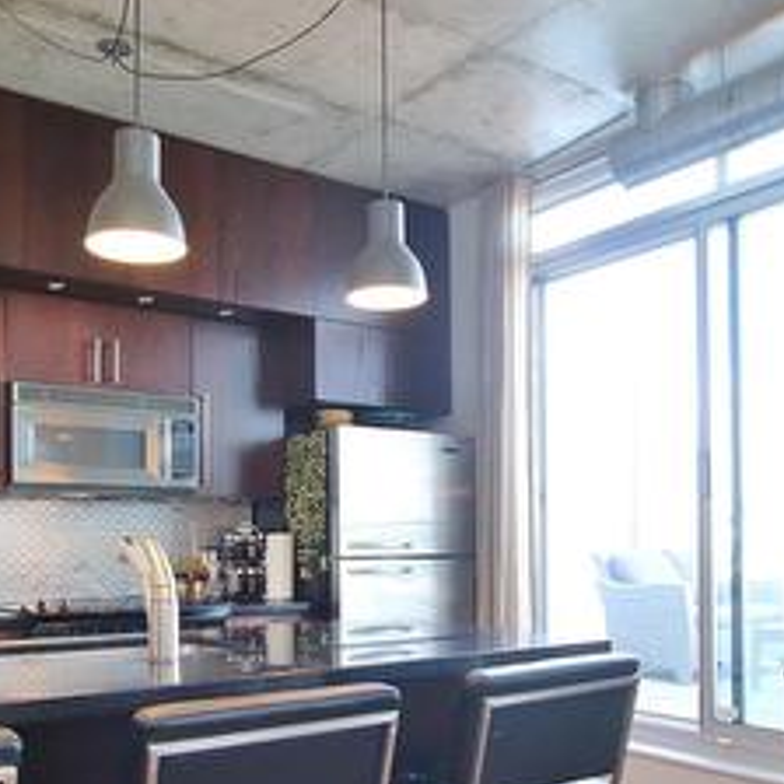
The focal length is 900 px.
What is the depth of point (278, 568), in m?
4.426
